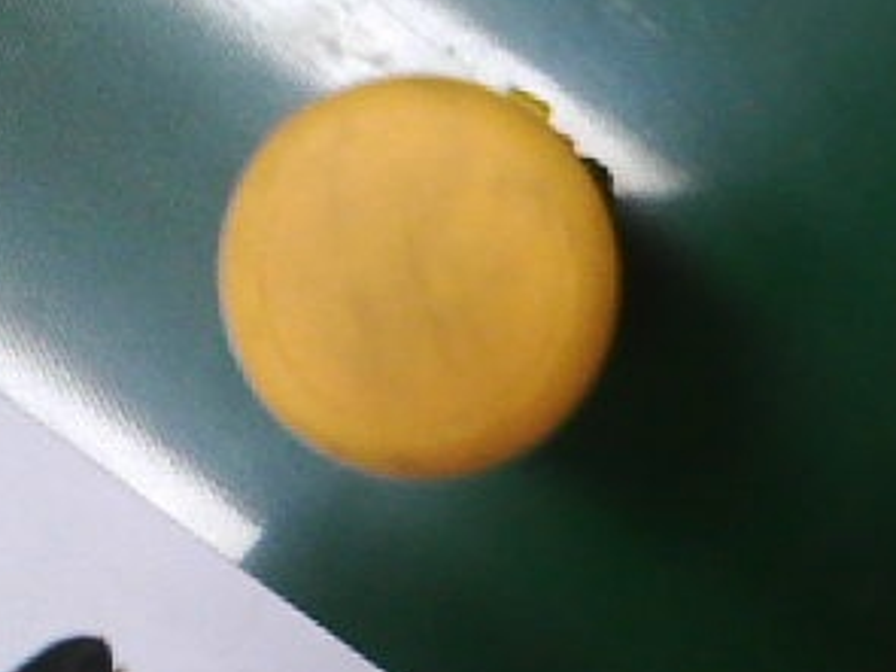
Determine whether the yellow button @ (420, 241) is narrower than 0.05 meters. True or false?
true

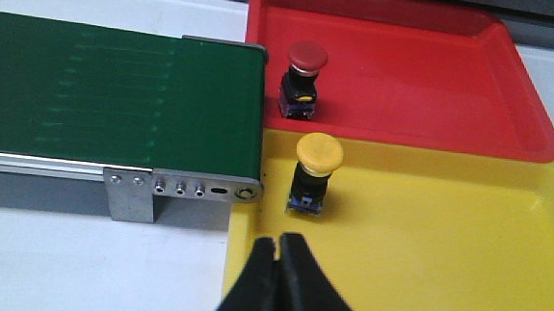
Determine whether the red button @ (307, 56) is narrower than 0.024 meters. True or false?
false

